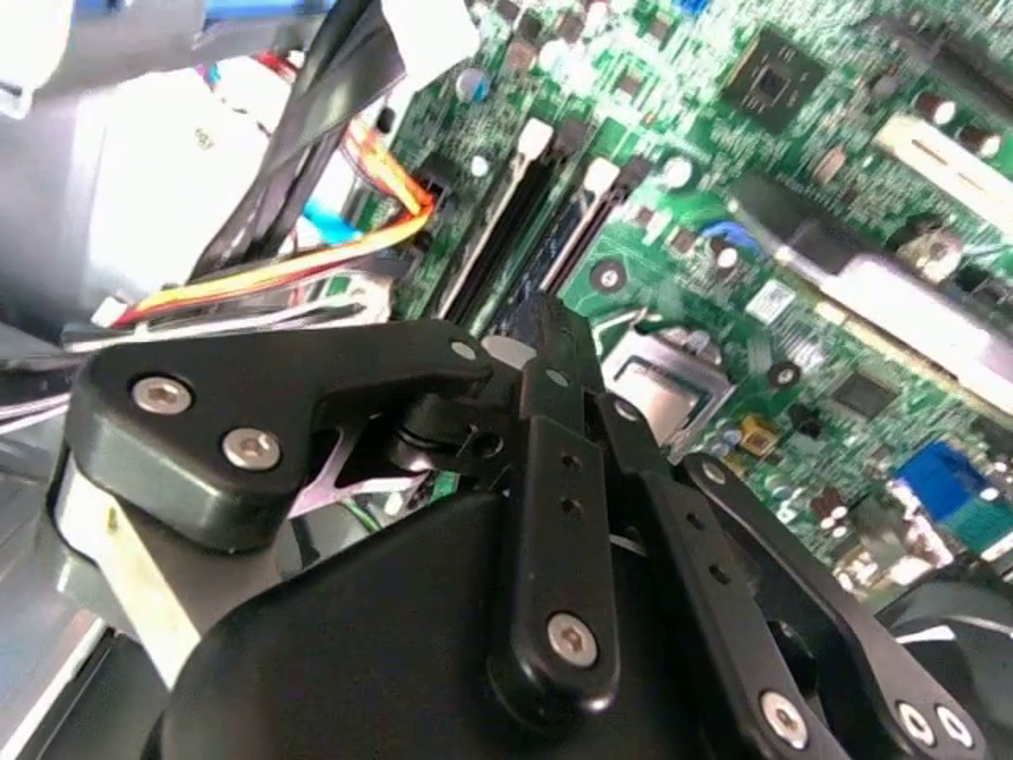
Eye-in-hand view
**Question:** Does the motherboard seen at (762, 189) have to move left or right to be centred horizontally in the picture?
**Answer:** left

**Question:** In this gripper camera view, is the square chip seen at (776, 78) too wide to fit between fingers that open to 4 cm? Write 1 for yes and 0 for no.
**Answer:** 0

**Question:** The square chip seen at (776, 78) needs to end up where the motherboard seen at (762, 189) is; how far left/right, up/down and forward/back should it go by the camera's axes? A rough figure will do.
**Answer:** 2 cm left, 4 cm down, 3 cm back

